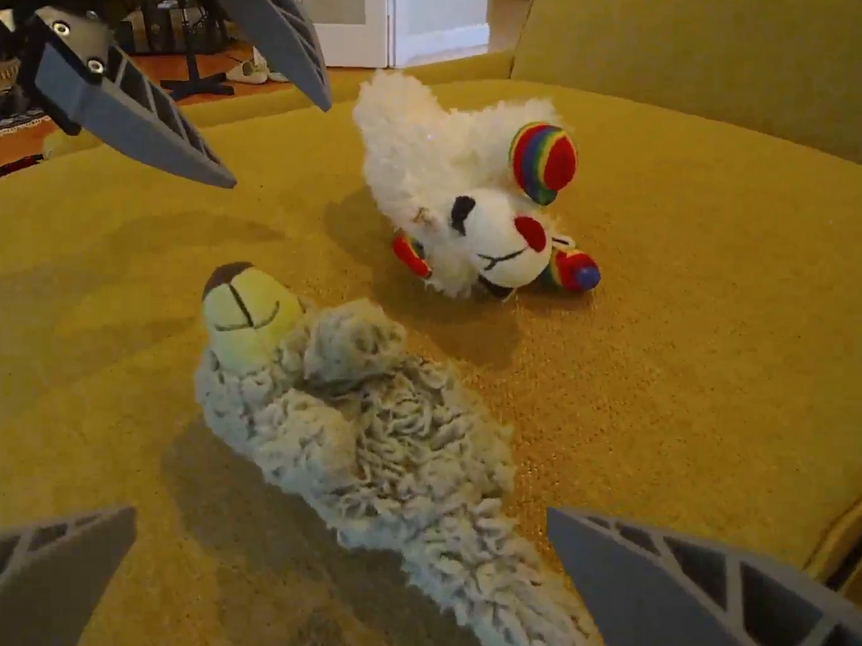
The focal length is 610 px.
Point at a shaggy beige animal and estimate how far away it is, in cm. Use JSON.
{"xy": [356, 437], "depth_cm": 16.1}
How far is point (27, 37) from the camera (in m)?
0.204
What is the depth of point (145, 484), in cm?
20.1
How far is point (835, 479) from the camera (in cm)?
21.6
